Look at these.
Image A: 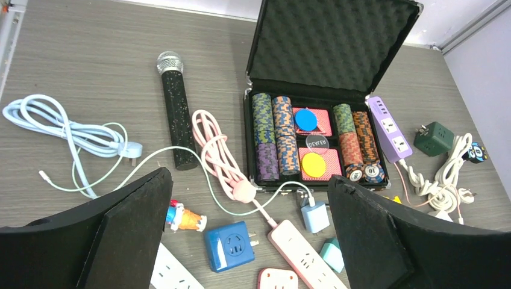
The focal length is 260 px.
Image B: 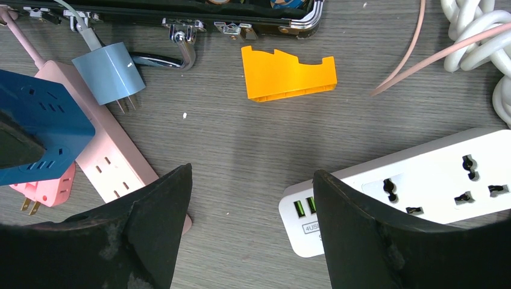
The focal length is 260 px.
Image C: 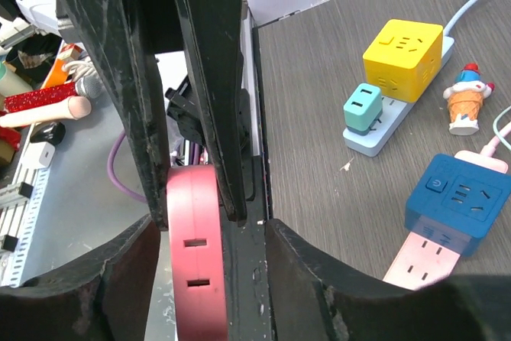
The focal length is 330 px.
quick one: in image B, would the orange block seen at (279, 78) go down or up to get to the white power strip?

down

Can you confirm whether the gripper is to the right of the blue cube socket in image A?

yes

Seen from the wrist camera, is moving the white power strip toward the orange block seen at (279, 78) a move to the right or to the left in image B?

left

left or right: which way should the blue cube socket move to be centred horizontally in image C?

left

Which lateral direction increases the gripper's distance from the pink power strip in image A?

left

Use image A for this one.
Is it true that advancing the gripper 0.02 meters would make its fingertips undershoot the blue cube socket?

yes

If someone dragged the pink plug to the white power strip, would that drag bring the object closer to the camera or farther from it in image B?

closer

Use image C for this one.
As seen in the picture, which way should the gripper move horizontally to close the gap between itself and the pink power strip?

right

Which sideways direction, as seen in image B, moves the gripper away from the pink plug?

right

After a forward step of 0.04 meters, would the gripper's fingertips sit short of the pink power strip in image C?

yes

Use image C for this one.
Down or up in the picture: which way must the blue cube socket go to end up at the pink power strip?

down

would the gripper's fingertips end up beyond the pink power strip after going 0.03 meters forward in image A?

no

